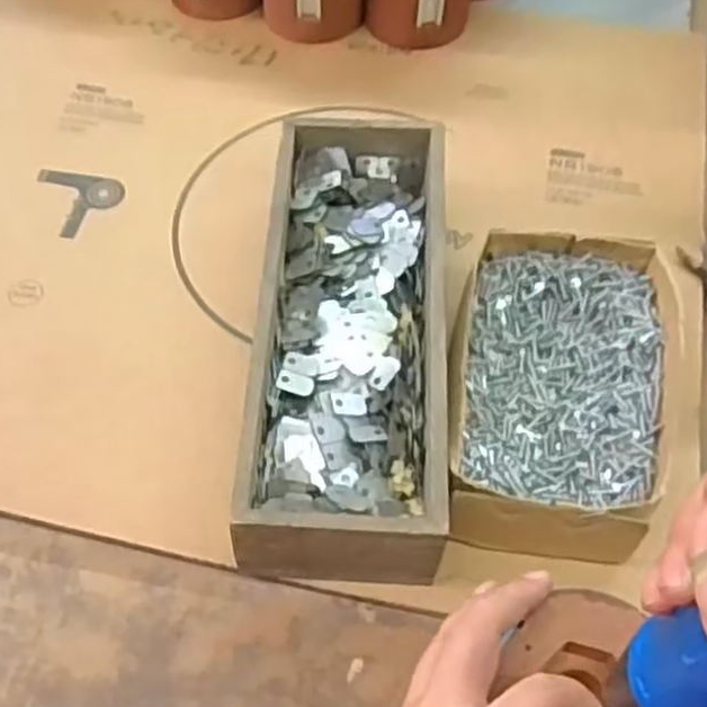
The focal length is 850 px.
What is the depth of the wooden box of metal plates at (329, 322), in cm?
47.9
